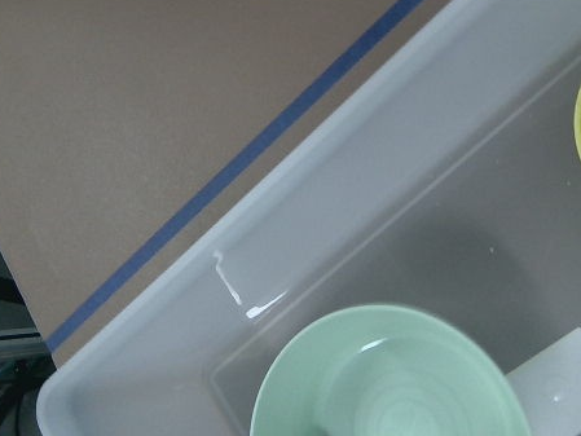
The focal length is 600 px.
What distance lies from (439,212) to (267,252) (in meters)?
0.086

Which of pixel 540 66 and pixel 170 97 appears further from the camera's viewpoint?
pixel 170 97

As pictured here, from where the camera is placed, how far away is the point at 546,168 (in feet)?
0.883

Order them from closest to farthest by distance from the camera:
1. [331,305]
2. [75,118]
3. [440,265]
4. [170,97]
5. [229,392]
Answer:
1. [440,265]
2. [331,305]
3. [229,392]
4. [170,97]
5. [75,118]

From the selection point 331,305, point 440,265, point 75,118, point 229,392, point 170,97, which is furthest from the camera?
point 75,118

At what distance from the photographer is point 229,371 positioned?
33.1 centimetres

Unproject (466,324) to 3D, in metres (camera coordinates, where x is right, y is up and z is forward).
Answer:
(0.082, -0.049, 0.278)

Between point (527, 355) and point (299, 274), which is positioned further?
point (299, 274)

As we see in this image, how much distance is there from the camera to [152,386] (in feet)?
1.036

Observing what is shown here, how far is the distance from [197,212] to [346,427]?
143 millimetres

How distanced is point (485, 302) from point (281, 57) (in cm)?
17.1

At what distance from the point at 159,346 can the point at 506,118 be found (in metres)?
0.195

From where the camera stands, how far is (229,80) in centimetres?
34.9

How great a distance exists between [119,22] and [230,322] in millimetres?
211

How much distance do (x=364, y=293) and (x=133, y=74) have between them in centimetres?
20.3

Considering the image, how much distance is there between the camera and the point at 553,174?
268mm

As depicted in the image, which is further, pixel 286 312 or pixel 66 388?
pixel 286 312

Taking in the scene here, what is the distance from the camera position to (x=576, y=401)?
0.255m

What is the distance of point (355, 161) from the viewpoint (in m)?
0.245

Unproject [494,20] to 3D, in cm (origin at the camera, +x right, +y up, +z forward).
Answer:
(7.5, 7.2, 21.5)

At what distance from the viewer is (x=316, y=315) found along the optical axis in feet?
1.024

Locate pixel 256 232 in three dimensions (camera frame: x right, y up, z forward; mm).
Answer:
(-13, -6, 244)

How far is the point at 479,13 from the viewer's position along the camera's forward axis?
202 millimetres
